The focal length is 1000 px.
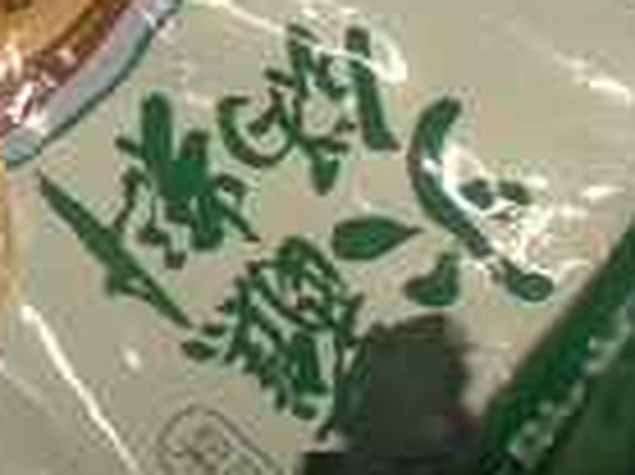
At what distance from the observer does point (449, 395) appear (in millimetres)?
85

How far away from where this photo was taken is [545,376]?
0.344 ft

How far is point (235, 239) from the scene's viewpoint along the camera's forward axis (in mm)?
128

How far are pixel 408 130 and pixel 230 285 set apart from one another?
3.0 cm

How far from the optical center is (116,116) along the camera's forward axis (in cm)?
13.7

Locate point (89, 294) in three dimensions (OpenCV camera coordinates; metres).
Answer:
(-0.028, 0.008, 0.130)

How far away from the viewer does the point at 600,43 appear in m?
0.124

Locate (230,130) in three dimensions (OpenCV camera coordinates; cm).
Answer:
(-1.1, -1.4, 13.4)

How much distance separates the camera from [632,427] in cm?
7.7

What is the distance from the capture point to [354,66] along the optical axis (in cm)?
13.2

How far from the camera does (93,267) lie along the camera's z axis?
0.429ft

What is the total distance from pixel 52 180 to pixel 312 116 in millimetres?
35

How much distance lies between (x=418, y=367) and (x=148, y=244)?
5.2cm

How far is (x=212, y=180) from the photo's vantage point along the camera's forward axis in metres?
0.132

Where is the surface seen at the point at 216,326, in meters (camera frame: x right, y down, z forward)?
(-0.012, 0.011, 0.123)

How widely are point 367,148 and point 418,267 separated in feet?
0.060

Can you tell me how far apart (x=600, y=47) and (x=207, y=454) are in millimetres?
69

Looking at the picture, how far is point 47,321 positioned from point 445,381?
0.207 feet
